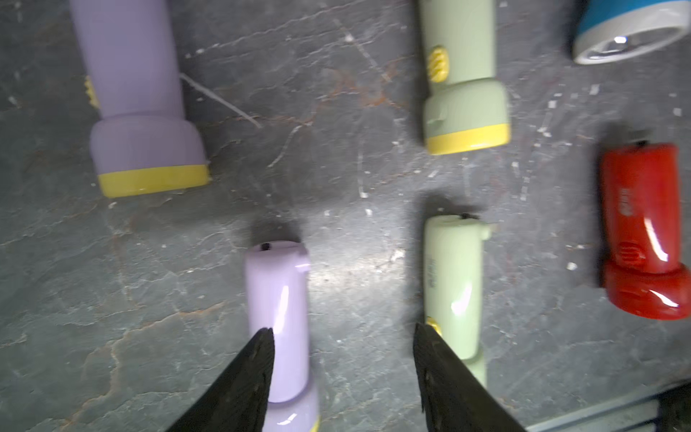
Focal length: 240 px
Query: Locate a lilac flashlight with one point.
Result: <278, 318>
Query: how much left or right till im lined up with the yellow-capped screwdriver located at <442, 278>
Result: I can't spot any yellow-capped screwdriver.
